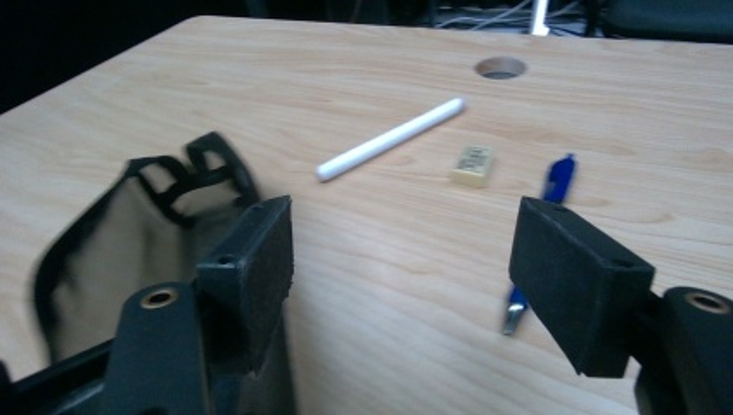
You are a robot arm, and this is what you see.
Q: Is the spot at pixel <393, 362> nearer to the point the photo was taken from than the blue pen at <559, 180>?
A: yes
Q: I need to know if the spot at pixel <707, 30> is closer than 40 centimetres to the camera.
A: no
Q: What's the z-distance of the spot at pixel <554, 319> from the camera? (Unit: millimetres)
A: 83 millimetres.
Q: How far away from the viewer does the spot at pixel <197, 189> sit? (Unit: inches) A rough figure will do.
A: About 11 inches.
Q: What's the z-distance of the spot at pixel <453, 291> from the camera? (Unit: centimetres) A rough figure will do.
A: 21 centimetres from the camera.
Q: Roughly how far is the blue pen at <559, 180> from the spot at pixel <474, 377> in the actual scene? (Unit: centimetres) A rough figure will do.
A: It's about 14 centimetres.
